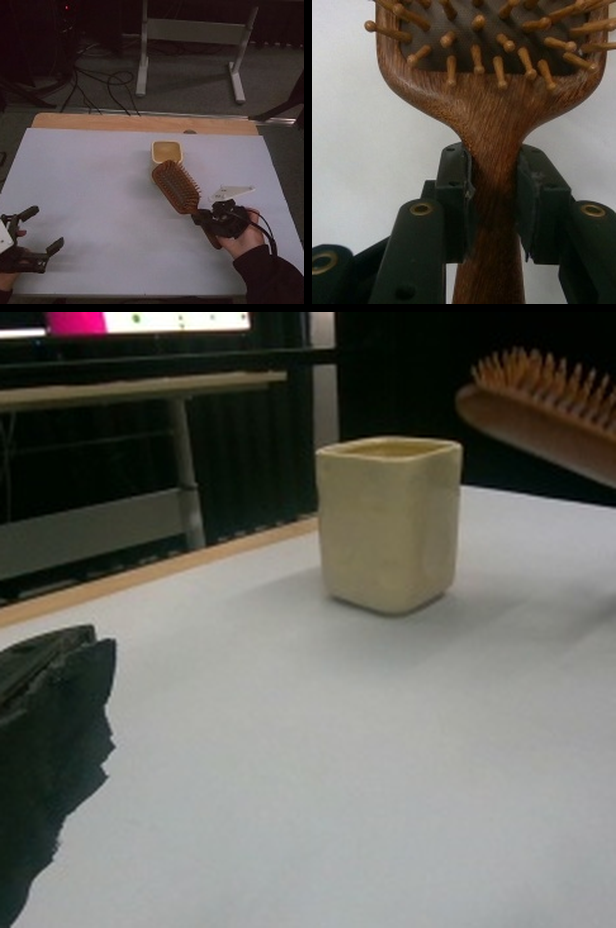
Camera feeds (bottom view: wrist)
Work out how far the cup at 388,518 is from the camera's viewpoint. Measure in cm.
I'd say 36.8 cm.

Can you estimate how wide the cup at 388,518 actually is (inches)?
Just about 3.8 in.

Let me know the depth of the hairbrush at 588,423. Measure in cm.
The hairbrush at 588,423 sits about 30.8 cm away.

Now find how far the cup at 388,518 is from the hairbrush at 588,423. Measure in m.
Estimated: 0.126 m.

